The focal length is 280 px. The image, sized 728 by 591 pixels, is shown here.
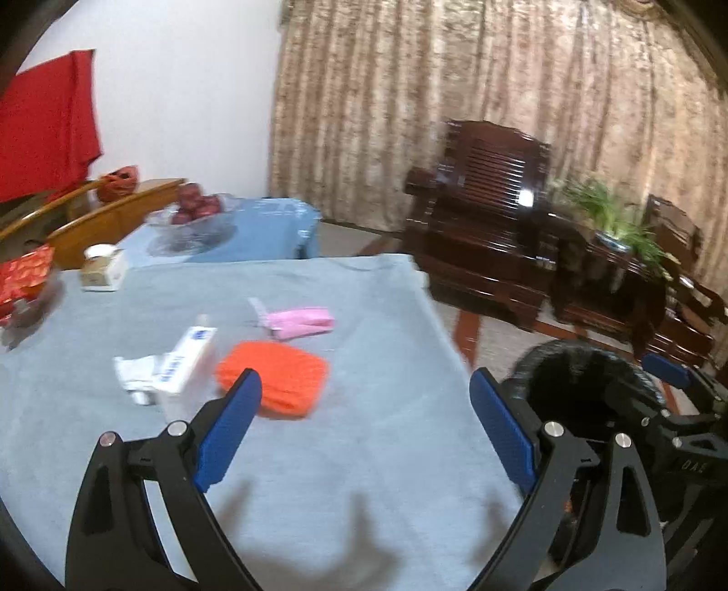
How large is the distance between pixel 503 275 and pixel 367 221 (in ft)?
4.42

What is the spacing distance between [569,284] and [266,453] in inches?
64.27

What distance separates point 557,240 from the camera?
109.4 cm

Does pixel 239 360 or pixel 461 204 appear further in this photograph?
pixel 461 204

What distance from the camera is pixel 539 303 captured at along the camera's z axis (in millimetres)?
1166

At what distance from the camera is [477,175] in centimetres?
157.8

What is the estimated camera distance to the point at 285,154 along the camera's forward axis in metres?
2.20

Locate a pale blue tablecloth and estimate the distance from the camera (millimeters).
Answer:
[318, 454], 223 millimeters

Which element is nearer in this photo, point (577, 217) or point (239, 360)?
point (239, 360)

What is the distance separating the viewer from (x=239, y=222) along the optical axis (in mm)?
739

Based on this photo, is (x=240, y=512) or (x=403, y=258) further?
(x=403, y=258)

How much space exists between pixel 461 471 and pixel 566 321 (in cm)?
154.9

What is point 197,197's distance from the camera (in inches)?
21.39

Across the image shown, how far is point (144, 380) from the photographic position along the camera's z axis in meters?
0.23

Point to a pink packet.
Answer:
[303, 320]

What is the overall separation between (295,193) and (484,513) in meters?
2.55

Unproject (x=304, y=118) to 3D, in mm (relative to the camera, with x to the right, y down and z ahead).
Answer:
(-532, -1526, 1984)

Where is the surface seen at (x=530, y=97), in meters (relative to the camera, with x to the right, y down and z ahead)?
(1.120, -1.382, 1.295)

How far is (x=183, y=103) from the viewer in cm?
117.8
